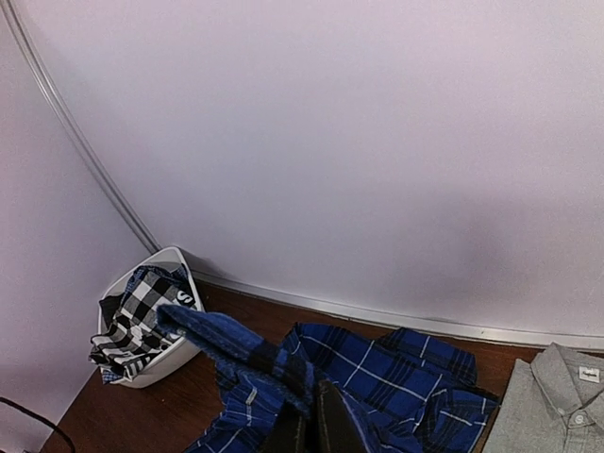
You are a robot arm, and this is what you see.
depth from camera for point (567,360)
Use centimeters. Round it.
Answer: 31 centimeters
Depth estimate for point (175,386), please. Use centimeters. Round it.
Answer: 54 centimeters
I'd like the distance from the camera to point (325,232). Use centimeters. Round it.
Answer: 47 centimeters
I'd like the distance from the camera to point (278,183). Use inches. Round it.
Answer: 18 inches
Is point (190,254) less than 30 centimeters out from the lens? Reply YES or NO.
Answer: NO
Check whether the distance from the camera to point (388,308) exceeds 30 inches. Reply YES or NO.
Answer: NO
